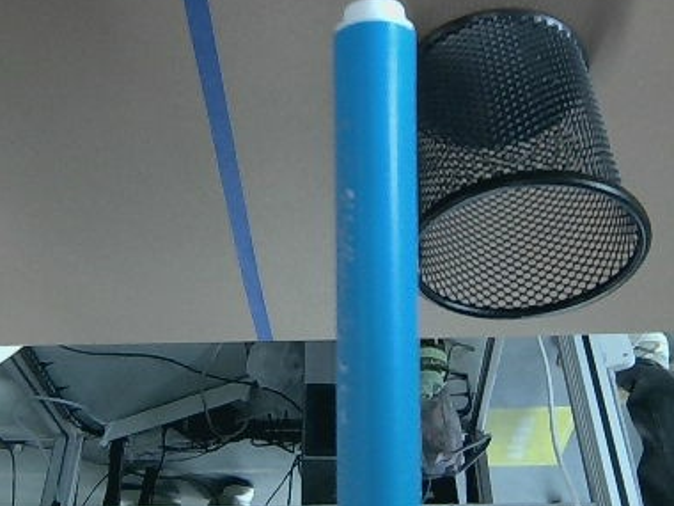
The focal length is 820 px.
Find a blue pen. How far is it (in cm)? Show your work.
Position in the image: (376, 190)
Endpoints: (337, 313), (415, 312)
Apparent size = √((415 - 337)² + (313 - 312)²) = 78 px
True size ≈ 1.3 cm
Distance = focal length × true size / apparent size = 820 × 1.3 / 78 = 13.7 cm
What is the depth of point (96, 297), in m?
0.507
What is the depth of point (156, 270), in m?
0.484
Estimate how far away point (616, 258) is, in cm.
32.0
